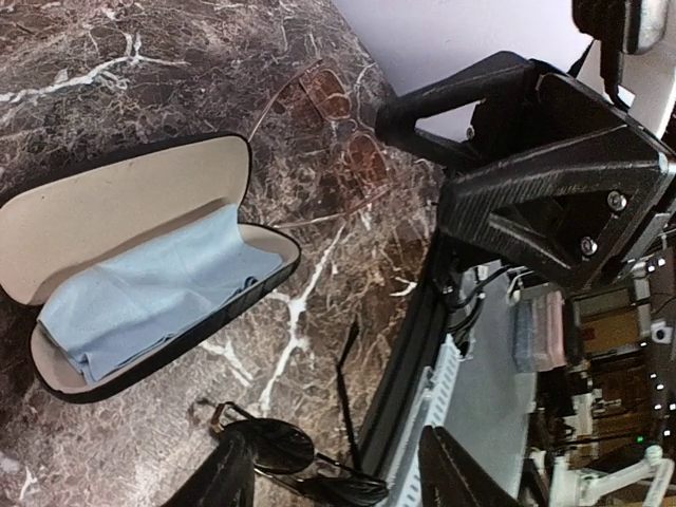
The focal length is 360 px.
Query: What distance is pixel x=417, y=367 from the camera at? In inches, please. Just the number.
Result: 14.3
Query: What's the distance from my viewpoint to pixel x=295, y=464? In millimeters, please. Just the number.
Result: 167
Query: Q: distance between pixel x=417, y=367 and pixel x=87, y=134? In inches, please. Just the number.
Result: 14.1
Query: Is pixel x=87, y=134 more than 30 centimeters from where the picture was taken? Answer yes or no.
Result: no
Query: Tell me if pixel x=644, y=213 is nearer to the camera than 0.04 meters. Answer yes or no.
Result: no
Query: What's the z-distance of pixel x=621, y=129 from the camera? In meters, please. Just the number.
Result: 0.090
